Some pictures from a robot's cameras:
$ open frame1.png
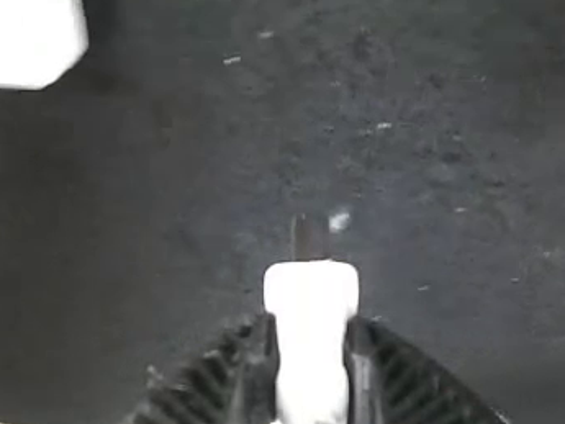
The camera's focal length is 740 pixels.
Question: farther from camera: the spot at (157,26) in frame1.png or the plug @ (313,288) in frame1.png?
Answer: The spot at (157,26) in frame1.png, it's more distant.

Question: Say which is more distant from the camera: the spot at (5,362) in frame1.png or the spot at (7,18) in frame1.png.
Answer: I think the spot at (5,362) in frame1.png.

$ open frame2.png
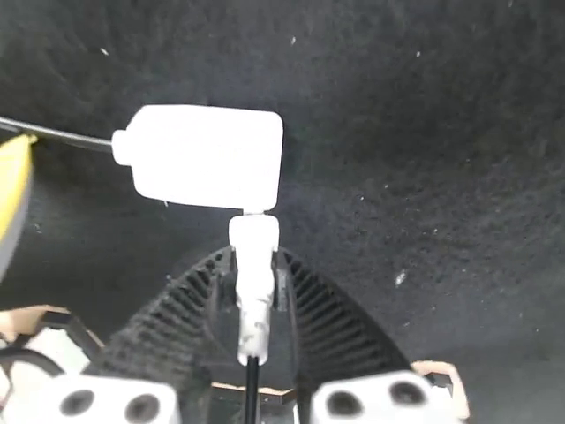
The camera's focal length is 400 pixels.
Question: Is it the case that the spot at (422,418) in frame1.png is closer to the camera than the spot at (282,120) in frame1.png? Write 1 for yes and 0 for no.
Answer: 1

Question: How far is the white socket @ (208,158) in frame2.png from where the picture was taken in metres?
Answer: 0.130 m or so.

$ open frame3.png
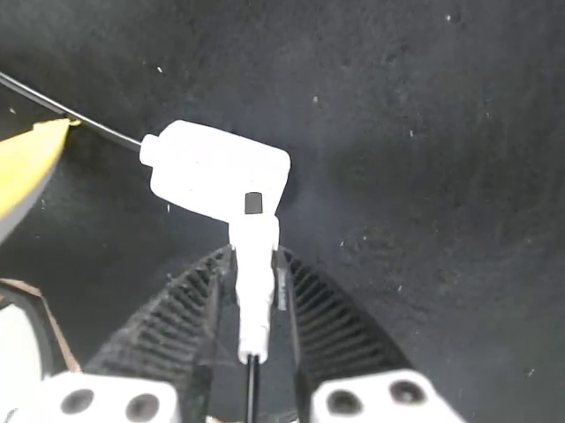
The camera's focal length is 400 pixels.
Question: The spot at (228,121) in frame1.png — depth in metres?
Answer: The camera is 0.181 m from the spot at (228,121) in frame1.png.

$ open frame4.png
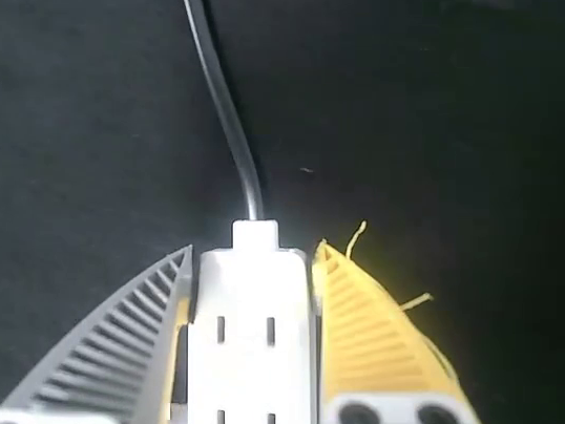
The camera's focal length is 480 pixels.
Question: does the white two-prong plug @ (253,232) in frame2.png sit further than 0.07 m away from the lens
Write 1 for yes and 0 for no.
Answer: 1

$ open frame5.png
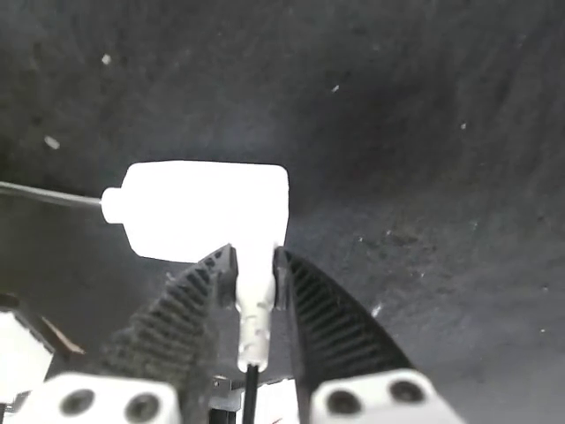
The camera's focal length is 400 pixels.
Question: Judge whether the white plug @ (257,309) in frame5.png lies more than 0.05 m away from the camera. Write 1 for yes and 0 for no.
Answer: 1

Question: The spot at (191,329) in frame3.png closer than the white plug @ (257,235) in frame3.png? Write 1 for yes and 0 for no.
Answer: 1

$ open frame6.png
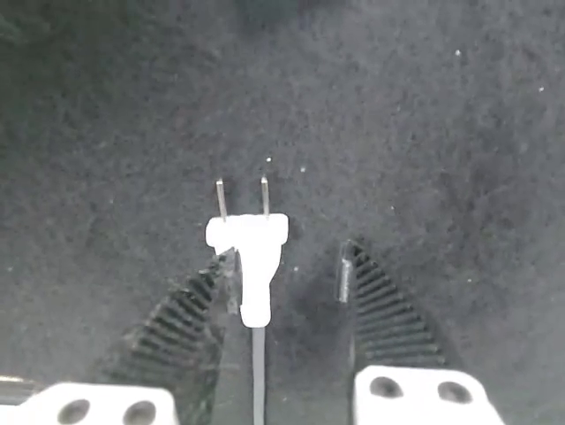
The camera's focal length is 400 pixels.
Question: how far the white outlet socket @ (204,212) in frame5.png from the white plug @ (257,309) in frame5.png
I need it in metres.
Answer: approx 0.034 m

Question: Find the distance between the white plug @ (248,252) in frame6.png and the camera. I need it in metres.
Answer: Roughly 0.120 m from the viewpoint.

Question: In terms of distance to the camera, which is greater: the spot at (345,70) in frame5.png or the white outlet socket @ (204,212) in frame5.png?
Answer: The white outlet socket @ (204,212) in frame5.png sits farther back.

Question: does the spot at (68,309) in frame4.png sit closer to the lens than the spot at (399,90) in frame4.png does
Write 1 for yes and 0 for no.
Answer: 0

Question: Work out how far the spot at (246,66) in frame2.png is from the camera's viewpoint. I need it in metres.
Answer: I'd estimate 0.127 m.

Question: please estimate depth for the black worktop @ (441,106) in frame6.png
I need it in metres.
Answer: Estimated at 0.110 m.

